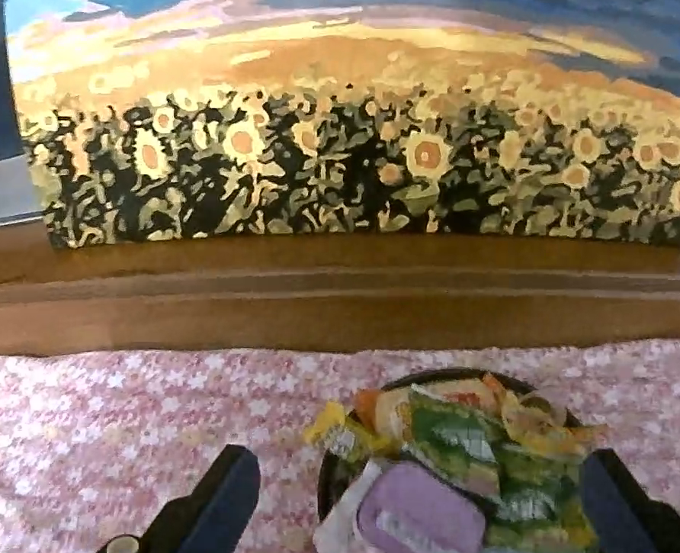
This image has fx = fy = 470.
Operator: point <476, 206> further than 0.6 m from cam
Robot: no
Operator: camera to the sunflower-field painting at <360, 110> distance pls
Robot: 0.260 m
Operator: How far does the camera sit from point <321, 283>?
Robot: 0.285 m
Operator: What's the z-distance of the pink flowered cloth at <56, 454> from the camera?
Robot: 0.272 m
